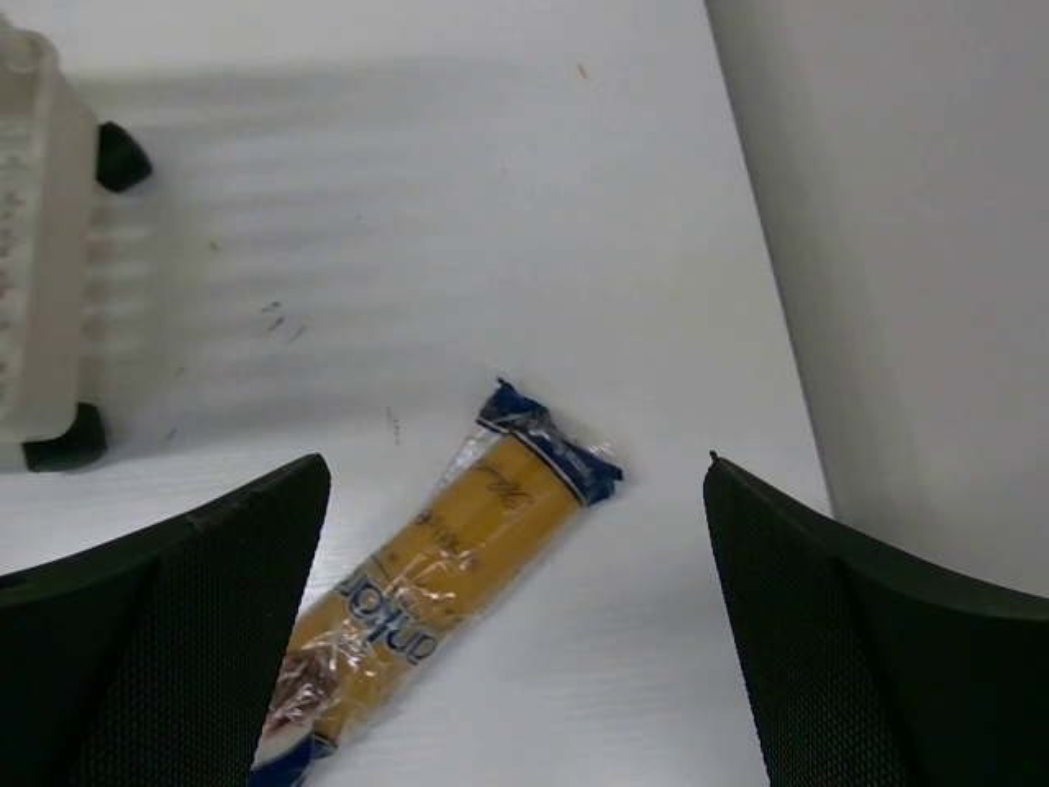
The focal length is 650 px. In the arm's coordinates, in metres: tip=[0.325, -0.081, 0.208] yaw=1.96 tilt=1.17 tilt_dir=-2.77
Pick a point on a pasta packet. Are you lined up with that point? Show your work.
Pasta packet: pixel (518, 479)
Going straight down, the gripper lands at: (513, 530)
Error right in the picture ≈ 0.003 m
Error up in the picture ≈ 0.023 m
Picture right, in the arm's axes = (cos(yaw), sin(yaw)) = (cos(1.96), sin(1.96)) = (-0.379, 0.925)
Picture up, in the arm's axes = (-sin(yaw), cos(yaw)) = (-0.925, -0.379)
Move = error right × picture right + error up × picture up = 0.003 × (-0.379, 0.925) + 0.023 × (-0.925, -0.379) = (-0.022, -0.006) m
New position = tip + move = (0.325, -0.081) + (-0.022, -0.006) = (0.303, -0.087) m
Distance to move = √((-0.022)² + (-0.006)²) = 0.023 m
Lined up (within 0.02 m)? 0.023 ≥ 0.02, so no
